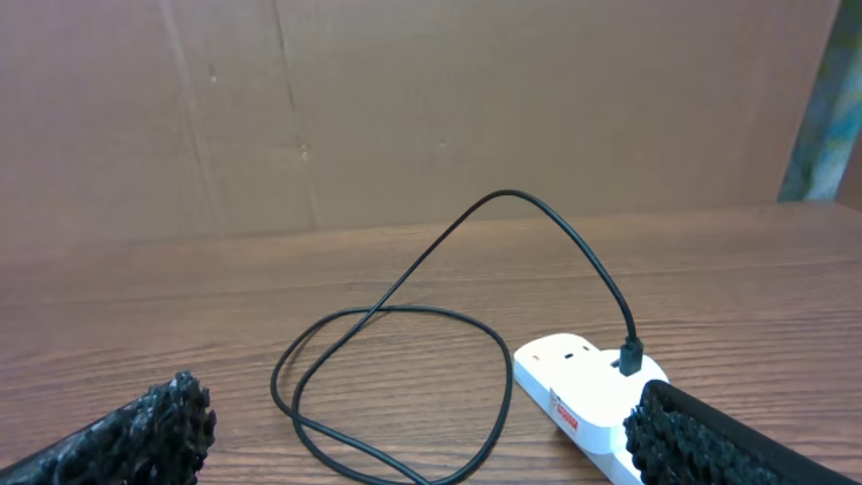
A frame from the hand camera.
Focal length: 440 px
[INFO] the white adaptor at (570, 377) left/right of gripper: Right
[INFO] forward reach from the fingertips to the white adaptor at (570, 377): 5.6 in
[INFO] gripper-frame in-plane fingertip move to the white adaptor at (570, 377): Right: 3.5 in, down: 4.8 in
